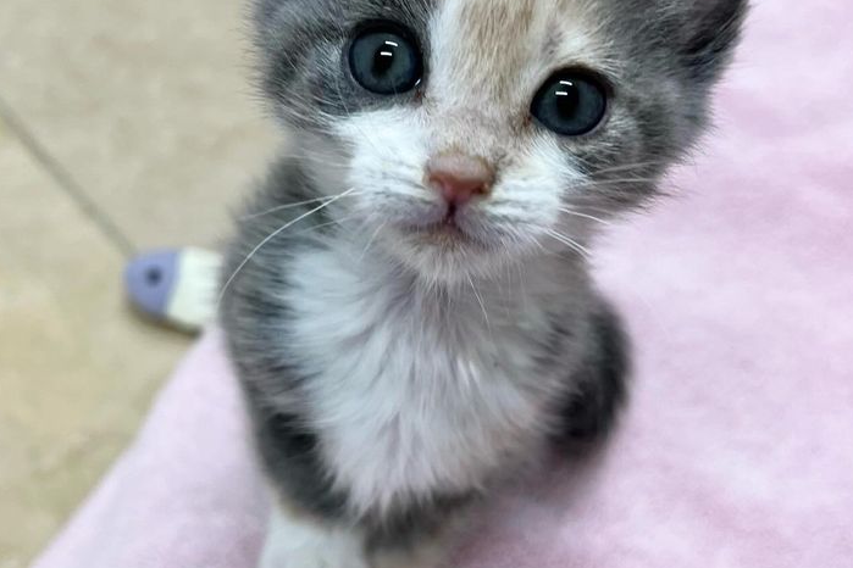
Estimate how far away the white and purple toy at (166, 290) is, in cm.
30.5
